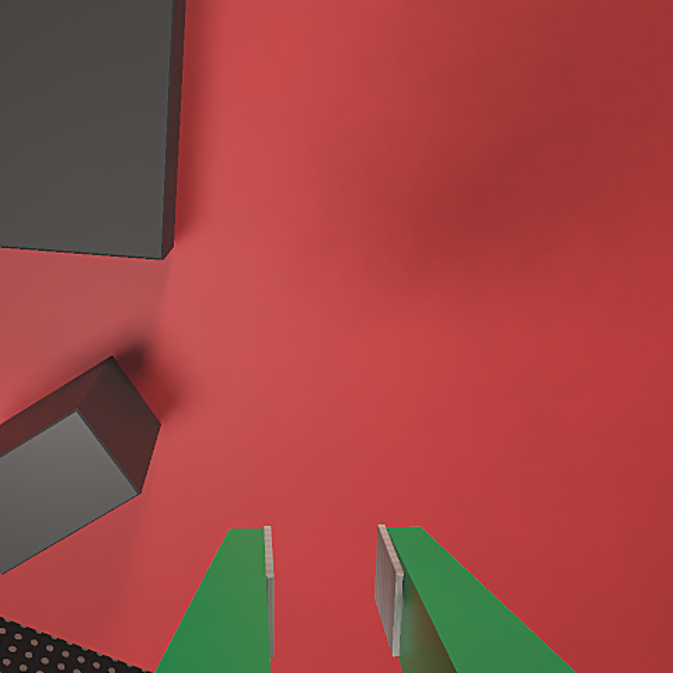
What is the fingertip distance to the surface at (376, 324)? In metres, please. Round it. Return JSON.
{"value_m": 0.16}
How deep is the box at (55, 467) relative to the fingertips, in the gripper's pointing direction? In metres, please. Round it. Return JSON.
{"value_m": 0.09}
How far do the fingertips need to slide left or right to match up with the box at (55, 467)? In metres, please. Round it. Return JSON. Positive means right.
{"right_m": -0.08}
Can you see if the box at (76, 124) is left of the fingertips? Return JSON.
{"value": true}
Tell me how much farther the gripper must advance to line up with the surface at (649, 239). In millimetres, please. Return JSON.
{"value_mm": 159}
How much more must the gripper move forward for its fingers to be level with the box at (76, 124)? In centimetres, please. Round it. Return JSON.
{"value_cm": 11}
